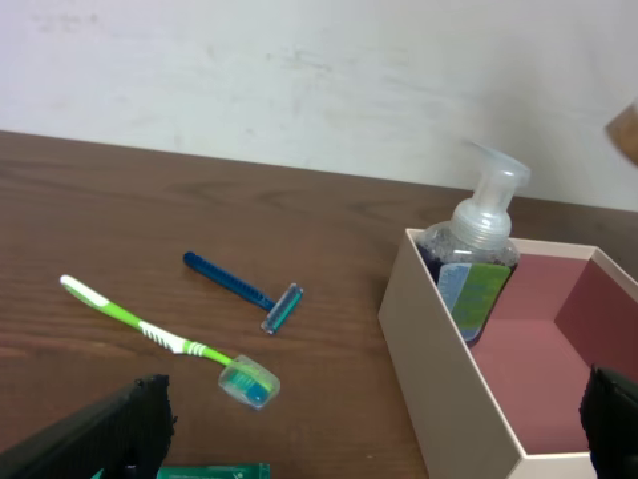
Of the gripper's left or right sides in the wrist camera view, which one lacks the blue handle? Right
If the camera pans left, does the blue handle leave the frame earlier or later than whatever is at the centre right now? Later
